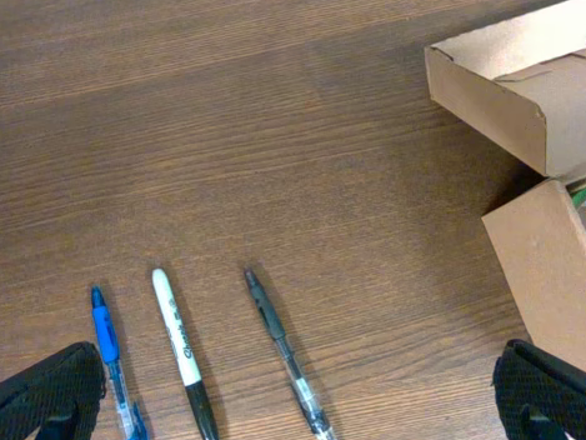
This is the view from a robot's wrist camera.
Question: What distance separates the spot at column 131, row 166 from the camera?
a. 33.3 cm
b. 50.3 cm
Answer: a

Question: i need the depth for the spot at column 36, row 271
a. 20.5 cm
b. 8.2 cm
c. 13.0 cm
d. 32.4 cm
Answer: d

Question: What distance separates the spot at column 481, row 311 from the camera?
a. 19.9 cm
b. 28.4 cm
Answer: b

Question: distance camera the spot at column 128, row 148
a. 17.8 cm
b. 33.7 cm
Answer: b

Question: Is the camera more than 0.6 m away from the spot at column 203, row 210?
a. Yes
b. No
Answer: b

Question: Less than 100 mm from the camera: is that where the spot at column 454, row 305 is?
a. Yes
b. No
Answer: b

